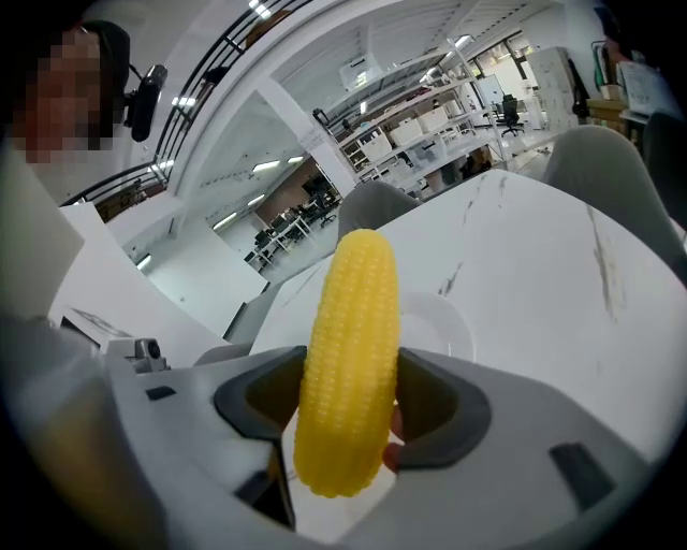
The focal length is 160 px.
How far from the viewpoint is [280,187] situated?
515.4cm

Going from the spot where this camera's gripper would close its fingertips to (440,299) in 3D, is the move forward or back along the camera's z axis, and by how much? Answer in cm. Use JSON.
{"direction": "forward", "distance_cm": 6.6}

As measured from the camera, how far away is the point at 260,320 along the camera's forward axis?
9.705 feet

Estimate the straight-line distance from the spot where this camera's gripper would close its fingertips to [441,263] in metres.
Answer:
0.18

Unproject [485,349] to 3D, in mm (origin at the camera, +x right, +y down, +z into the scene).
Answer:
(121, 67, 110)

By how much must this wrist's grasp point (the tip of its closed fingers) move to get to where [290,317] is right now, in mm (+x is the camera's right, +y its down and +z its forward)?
(-124, 48, 249)

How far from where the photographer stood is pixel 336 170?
174.5cm

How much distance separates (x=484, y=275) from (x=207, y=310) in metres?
4.69

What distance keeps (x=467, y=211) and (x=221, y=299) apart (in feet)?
15.64

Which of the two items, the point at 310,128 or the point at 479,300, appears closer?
the point at 479,300

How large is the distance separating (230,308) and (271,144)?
4.31 metres

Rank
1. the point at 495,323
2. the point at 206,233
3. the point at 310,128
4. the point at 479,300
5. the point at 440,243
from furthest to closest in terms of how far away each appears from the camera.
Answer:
the point at 206,233
the point at 310,128
the point at 440,243
the point at 479,300
the point at 495,323

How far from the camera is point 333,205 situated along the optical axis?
593.9 cm

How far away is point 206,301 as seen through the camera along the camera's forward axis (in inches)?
125.74

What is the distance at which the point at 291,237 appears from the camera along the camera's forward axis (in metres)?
6.06

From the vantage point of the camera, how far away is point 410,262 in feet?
0.81

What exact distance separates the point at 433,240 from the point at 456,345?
0.18 meters

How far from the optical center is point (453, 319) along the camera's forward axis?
148 mm

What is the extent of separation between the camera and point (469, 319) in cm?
13.8

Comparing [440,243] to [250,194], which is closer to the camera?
[440,243]

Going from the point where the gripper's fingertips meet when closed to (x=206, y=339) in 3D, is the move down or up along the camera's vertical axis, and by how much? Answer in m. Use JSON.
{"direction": "down", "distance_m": 0.421}

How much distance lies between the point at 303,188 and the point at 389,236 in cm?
595.0

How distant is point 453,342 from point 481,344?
0.03m

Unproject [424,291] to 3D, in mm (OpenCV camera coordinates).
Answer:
(96, 23, 193)

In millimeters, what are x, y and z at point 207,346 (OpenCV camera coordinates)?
(-976, 512, 878)

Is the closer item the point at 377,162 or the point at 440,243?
the point at 440,243

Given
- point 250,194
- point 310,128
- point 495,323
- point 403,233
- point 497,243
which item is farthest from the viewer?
point 250,194
